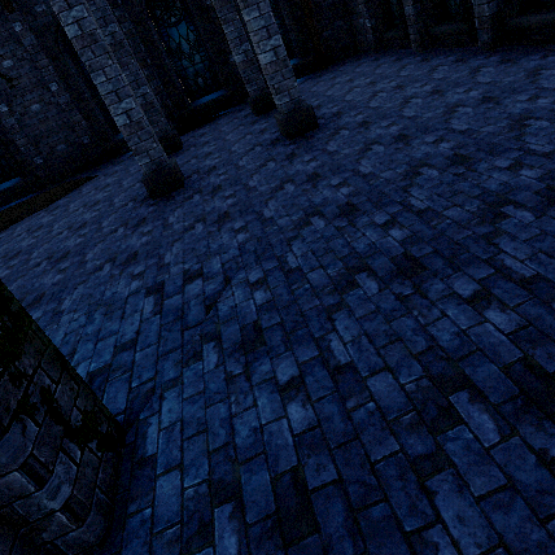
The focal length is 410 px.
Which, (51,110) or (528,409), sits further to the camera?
(51,110)

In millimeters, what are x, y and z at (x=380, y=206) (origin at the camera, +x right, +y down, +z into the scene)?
(1183, -829, 4667)

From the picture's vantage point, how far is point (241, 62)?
434 inches

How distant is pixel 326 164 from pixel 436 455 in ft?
16.4

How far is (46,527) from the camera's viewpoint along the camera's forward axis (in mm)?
2473

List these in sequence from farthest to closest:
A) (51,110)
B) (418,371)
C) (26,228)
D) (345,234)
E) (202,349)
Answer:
(51,110) → (26,228) → (345,234) → (202,349) → (418,371)

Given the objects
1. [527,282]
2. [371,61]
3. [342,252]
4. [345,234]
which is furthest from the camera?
[371,61]

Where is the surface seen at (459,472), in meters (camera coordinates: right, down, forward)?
(0.91, 0.96, 2.19)

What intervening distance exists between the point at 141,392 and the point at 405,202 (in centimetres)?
325

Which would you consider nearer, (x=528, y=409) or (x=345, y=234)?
(x=528, y=409)

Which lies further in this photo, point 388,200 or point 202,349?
point 388,200

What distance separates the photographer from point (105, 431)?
10.0ft

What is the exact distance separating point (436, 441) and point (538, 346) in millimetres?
882

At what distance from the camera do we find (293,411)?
288cm

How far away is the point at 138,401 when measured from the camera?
142 inches

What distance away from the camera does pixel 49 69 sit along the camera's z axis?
13.3 metres

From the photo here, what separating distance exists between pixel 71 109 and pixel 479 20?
1283 centimetres

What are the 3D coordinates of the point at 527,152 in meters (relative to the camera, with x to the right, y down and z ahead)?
(2.77, -1.40, 4.42)

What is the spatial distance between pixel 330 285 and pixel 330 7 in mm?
14230

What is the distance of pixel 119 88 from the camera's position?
7.35 m

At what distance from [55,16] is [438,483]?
637 inches

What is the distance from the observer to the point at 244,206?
6.25 m

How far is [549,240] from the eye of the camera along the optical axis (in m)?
3.22
